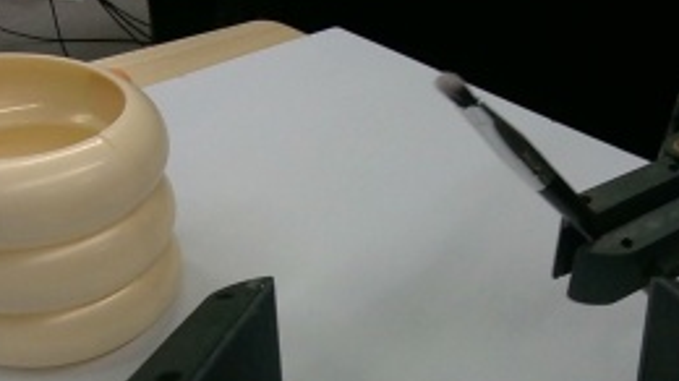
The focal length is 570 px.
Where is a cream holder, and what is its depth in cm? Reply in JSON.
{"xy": [16, 191], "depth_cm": 17.7}
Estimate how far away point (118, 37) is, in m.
1.886
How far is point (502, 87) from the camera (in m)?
1.049
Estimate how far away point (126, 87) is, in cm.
22.7
